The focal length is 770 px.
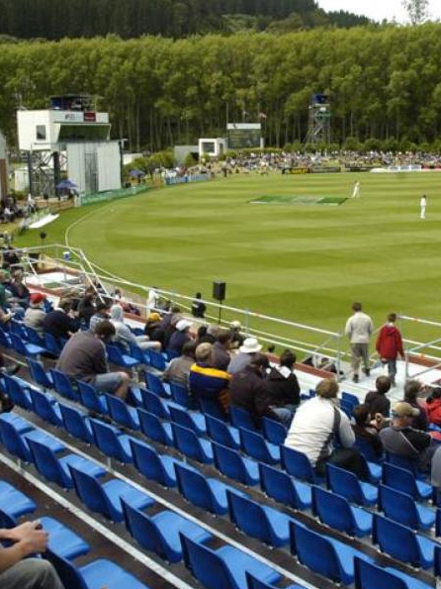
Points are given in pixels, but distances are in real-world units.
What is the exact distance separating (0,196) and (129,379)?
48.6 m

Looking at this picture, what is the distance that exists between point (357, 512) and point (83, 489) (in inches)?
96.2

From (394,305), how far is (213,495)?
18187 mm

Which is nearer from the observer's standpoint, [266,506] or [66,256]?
[266,506]

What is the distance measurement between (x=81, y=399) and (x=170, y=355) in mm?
3558

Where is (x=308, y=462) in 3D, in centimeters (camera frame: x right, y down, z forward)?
(88, 169, 770)

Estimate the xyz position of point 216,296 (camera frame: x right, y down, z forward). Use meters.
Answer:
(-0.11, 0.05, 19.03)

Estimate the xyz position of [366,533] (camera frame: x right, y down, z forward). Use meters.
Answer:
(1.27, 2.08, 6.65)

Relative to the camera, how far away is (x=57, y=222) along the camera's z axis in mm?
52359

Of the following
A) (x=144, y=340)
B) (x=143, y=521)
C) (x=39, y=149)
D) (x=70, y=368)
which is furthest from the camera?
(x=39, y=149)

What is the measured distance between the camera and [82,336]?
10470 millimetres

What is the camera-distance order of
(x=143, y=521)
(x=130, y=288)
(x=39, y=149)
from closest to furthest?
(x=143, y=521) < (x=130, y=288) < (x=39, y=149)

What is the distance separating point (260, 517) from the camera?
635 centimetres

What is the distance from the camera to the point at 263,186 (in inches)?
2949

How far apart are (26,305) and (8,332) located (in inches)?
143

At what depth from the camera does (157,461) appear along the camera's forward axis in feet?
24.6

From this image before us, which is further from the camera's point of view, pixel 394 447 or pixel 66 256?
pixel 66 256

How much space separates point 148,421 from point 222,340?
2.93 metres

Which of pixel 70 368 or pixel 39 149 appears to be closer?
pixel 70 368

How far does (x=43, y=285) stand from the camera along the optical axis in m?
24.2

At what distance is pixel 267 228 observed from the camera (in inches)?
1751

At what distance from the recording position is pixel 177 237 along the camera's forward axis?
138ft

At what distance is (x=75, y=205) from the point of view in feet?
204
